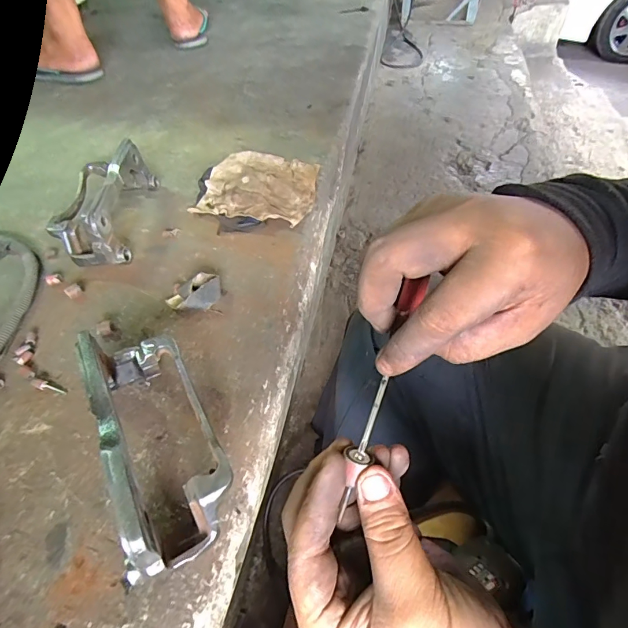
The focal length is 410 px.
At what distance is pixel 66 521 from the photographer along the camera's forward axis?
30.5 centimetres

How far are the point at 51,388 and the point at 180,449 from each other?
14.5 cm

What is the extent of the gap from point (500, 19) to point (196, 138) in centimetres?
176.3

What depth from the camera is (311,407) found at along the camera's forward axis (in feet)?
2.01

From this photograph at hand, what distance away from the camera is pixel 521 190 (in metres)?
0.21

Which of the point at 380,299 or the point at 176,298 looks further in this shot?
the point at 176,298

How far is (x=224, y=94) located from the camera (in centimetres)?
84.0

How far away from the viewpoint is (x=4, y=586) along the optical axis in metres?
0.28

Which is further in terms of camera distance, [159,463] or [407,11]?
[407,11]

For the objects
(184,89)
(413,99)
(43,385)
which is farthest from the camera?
(413,99)

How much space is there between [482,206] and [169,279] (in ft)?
1.27

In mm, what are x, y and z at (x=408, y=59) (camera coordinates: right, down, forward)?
(368, -993, 1579)

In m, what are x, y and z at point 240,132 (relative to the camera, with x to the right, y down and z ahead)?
(-0.129, -0.319, 0.713)

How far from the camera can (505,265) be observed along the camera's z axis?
0.15 m

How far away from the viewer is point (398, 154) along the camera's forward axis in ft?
3.58

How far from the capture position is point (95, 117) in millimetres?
760

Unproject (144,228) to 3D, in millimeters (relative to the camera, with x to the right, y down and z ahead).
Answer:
(-226, -114, 539)

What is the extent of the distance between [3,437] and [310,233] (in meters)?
0.39

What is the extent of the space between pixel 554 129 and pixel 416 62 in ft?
1.96

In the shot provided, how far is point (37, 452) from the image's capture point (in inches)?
13.45

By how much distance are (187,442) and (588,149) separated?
1734 millimetres

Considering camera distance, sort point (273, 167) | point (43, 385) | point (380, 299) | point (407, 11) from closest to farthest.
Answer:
point (380, 299) → point (43, 385) → point (273, 167) → point (407, 11)

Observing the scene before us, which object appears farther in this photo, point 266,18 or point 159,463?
point 266,18
